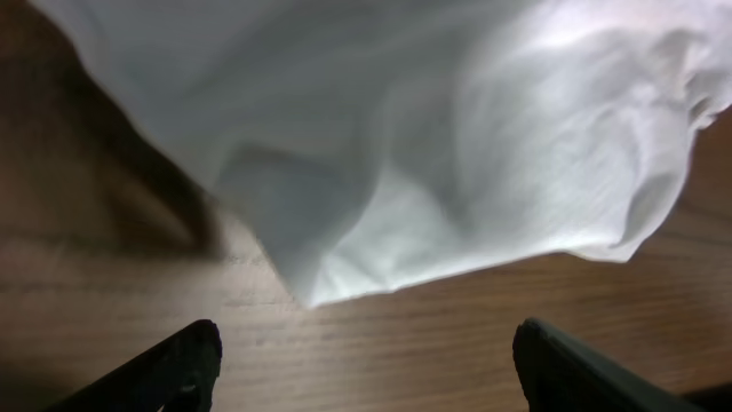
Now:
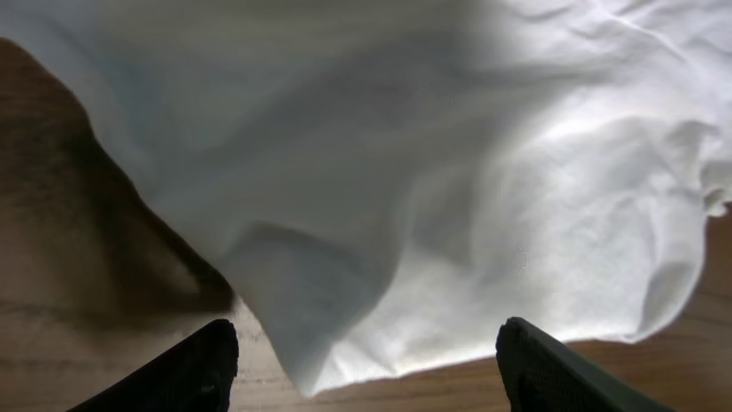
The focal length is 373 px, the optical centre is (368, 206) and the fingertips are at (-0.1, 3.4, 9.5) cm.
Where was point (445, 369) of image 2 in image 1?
[436, 284]
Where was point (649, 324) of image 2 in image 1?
[634, 233]
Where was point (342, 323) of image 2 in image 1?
[331, 237]
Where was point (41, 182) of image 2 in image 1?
[43, 117]
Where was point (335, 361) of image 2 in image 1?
[329, 274]
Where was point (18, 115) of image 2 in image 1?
[13, 54]
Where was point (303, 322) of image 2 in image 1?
[294, 236]
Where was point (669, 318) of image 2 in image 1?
[655, 226]
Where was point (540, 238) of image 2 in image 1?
[520, 152]
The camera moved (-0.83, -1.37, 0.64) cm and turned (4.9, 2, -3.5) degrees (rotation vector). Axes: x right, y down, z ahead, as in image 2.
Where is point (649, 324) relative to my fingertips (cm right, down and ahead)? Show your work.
Match in image 1: (634, 233)
Lens distortion: small
With the camera's turn undone = (634, 233) rotated by (-4.9, -2, 3.5) degrees = (615, 280)
Shift in y = 280 - 324 = -44 px
Pixels from centre = 280 - 206 = 74 px
Depth = (focal length * move down - pixels from centre * move ahead) / shift = (373 * (-1.37) - 74 * 0.64) / (-44) = (-511.01 - 47.36) / (-44) = -558.37 / (-44) = 12.7 cm
Right of the camera: about 9.7 cm
Down from the camera: about 4.1 cm
From the fingertips = (right, down, depth) - fingertips = (9.7, 4.1, 12.7) - (-0.1, 3.4, 9.5) = (9.8, 0.7, 3.2) cm
Between the fingers? no
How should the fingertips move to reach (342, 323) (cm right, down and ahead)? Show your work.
Match in image 1: (331, 237)
Lens distortion: small
With the camera's turn undone = (331, 237) rotated by (-4.9, -2, 3.5) degrees = (314, 267)
Shift in y = 267 - 323 = -56 px
Pixels from centre = 267 - 206 = 61 px
Depth = (focal length * move down - pixels from centre * move ahead) / shift = (373 * (-1.37) - 61 * 0.64) / (-56) = (-511.01 - 39.04) / (-56) = -550.05 / (-56) = 9.8 cm
Right of the camera = (x - centre x) * depth / focal length = (342 - 368) * 9.8 / 373 = -0.7 cm
Down from the camera = (y - centre y) * depth / focal length = (323 - 206) * 9.8 / 373 = 3.1 cm
From the fingertips = (right, down, depth) - fingertips = (-0.7, 3.1, 9.8) - (-0.1, 3.4, 9.5) = (-0.6, -0.3, 0.3) cm
Between the fingers? yes
